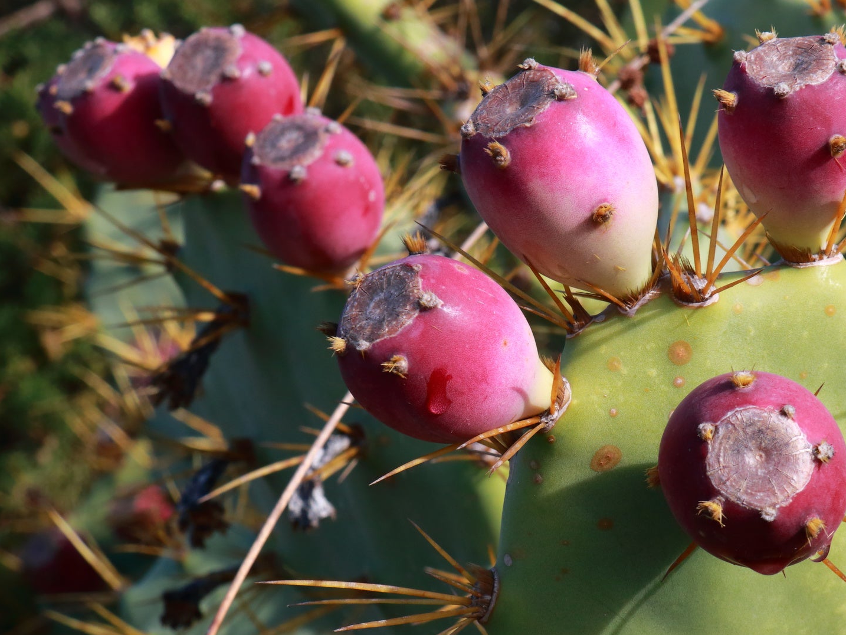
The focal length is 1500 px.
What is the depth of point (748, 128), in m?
0.362
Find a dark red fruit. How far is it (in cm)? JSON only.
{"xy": [439, 351], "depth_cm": 34.0}
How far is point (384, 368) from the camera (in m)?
0.337
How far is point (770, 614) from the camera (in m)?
0.383
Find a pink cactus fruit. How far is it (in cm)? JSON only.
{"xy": [563, 177], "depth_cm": 34.6}
